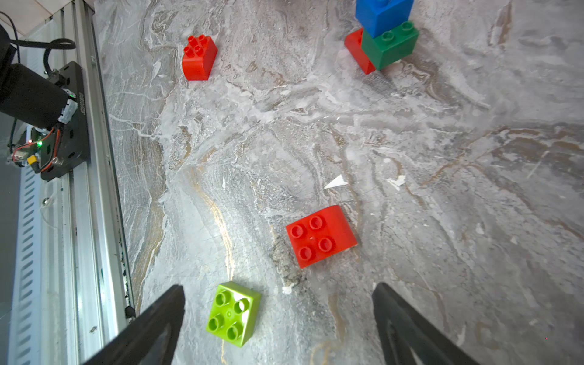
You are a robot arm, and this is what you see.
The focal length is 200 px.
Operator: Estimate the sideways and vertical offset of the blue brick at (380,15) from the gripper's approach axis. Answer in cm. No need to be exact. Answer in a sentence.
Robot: The sideways and vertical offset from the gripper's axis to the blue brick at (380,15) is 8 centimeters right and 12 centimeters up.
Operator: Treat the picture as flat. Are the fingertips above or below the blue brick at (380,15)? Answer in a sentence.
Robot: In the picture, the fingertips are below the blue brick at (380,15).
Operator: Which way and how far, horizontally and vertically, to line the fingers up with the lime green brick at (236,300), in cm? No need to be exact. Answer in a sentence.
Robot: Slide 4 centimeters left and 6 centimeters down.
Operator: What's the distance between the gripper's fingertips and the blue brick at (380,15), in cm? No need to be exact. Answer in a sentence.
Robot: I'd put it at 20 centimeters.
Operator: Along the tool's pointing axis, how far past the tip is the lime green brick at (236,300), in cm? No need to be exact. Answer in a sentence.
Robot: The lime green brick at (236,300) is 4 centimeters ahead.
